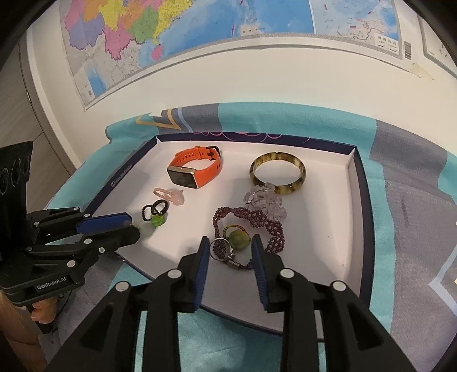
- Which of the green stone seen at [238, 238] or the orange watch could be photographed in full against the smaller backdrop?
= the green stone
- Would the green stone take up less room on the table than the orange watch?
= yes
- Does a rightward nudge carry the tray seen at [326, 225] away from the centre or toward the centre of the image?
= away from the centre
